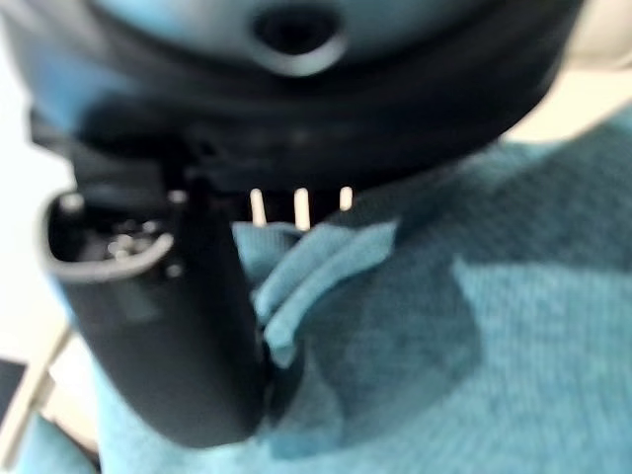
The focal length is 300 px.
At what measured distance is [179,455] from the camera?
0.11 meters

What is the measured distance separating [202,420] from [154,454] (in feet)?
0.16

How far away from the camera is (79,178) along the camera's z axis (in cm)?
7.5

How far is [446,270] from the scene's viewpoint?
9.2cm

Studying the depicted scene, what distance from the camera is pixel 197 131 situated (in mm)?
61

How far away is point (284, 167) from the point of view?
0.287 feet

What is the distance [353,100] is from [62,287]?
0.08 metres

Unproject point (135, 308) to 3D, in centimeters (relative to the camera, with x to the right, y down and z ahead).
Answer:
(-4.0, 1.4, 6.7)

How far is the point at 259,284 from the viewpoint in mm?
107

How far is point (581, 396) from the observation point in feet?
0.24

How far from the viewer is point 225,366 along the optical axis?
0.252 ft

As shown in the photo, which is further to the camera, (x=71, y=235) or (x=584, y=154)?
(x=584, y=154)

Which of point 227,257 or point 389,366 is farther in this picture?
point 389,366

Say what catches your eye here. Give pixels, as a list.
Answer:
- fabric (316, 277)

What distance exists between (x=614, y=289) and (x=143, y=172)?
0.11 metres

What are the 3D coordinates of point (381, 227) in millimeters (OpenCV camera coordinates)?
(23, -7, 101)

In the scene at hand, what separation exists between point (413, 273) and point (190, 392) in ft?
0.25
